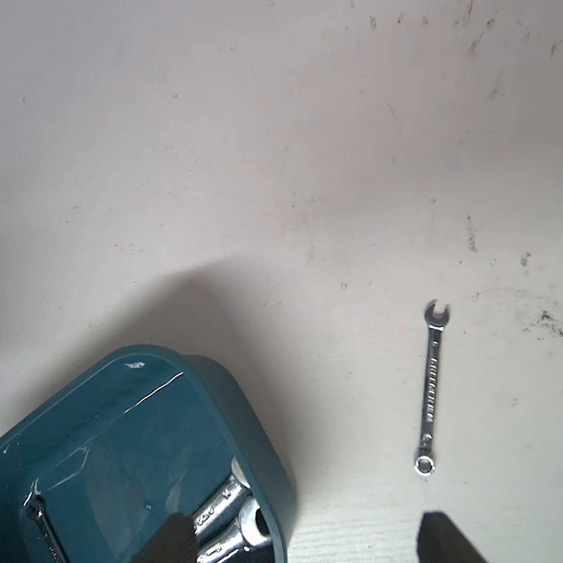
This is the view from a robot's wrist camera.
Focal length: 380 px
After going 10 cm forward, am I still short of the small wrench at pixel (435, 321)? Yes
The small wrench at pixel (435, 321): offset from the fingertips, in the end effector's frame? Right by 8.0 cm / down by 2.2 cm / forward by 14.9 cm
